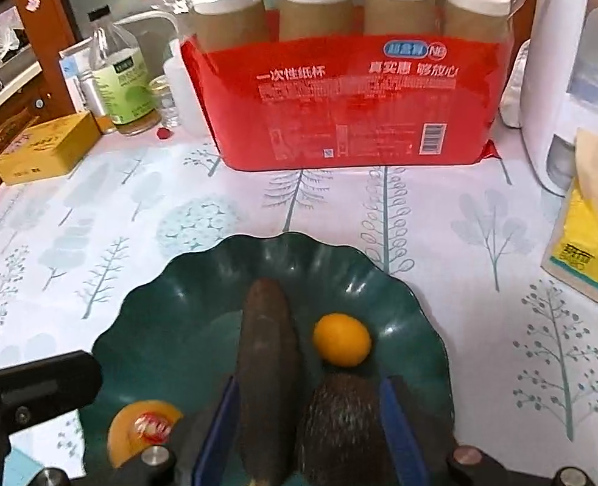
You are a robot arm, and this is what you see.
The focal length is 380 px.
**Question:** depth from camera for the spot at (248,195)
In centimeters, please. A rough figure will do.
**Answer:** 36 centimeters

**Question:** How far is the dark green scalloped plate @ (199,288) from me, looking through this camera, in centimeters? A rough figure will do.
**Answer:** 27 centimeters

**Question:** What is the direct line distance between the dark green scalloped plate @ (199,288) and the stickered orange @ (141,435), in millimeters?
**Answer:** 128 millimeters

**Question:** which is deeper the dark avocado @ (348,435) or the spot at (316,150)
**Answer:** the spot at (316,150)

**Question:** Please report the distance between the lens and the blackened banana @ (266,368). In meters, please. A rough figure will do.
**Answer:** 0.18 meters

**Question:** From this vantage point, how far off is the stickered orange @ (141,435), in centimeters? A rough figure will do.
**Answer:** 16 centimeters

